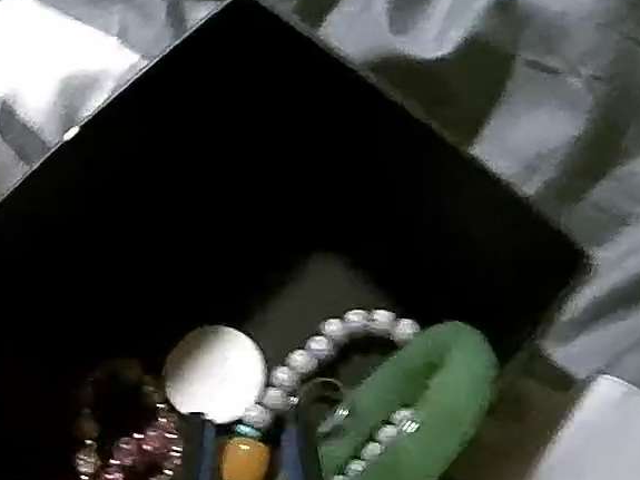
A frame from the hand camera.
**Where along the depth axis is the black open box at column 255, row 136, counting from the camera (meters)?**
0.207 m

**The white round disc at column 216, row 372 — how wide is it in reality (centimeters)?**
2.9 cm

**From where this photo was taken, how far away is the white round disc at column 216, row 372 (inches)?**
8.1 in

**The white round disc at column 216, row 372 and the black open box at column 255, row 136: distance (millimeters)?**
73 mm

